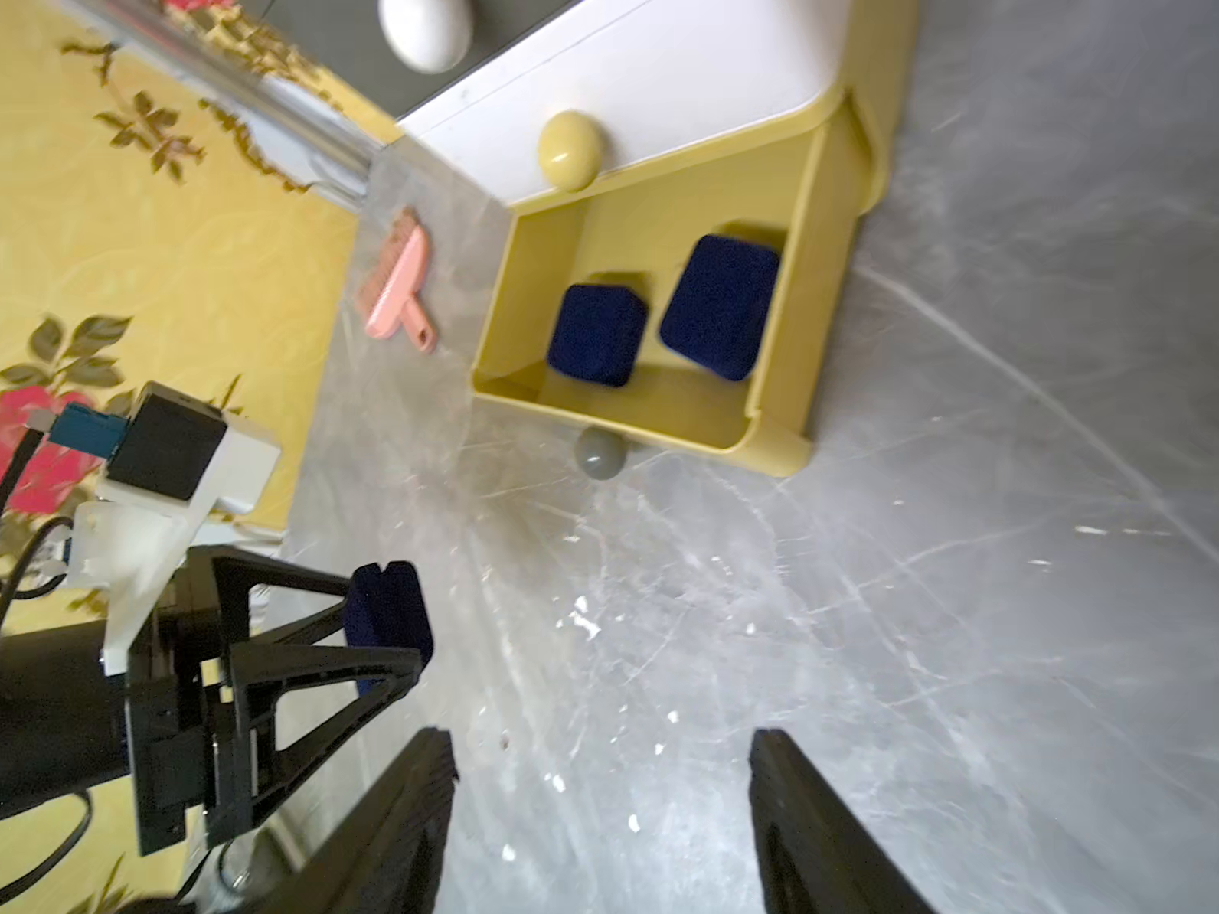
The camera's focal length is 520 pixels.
[INFO] the yellow knob seen at (573, 148) aperture needed (centimeters): 2.9
[INFO] the grey knob seen at (599, 445) compared to the yellow knob seen at (573, 148), nearer: yellow knob
[INFO] the pink brush distance from viewpoint (centimeters): 56.7
